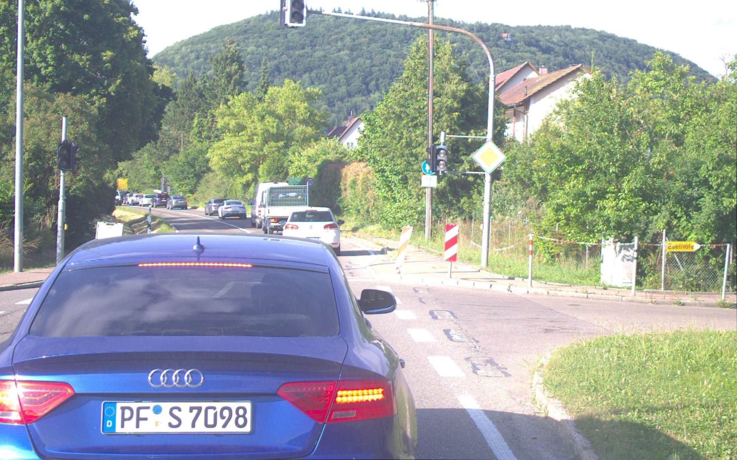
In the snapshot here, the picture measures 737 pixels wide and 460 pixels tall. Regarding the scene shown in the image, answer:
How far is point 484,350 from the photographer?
14404mm

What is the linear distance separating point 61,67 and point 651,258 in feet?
156

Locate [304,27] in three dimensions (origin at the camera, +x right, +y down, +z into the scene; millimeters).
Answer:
(-1446, -4624, 30810)

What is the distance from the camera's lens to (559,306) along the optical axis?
22456 millimetres

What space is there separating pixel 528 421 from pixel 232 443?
5213 millimetres

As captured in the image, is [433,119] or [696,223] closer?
[696,223]

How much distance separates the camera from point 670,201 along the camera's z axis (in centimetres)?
2764

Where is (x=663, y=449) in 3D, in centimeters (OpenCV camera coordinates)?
(185, 139, 817)

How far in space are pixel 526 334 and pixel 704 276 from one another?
38.7 feet

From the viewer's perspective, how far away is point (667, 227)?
27.4 meters

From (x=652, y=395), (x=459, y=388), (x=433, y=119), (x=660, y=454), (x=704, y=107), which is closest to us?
(x=660, y=454)

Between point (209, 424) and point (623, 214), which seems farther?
point (623, 214)

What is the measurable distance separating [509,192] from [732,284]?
17934mm

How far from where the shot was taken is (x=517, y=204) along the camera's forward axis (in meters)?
45.1

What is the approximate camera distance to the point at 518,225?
4088 cm

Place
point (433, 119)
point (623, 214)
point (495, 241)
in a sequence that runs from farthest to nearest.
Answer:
point (433, 119) > point (495, 241) > point (623, 214)

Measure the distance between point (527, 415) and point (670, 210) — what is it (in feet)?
61.4

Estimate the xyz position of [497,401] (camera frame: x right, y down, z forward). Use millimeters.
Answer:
(1051, 1405, 10551)

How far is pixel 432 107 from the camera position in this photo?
53569 mm

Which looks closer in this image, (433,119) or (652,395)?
(652,395)

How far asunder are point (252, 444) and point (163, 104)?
231 feet

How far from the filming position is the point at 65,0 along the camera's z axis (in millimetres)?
68501

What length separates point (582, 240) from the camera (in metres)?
29.7
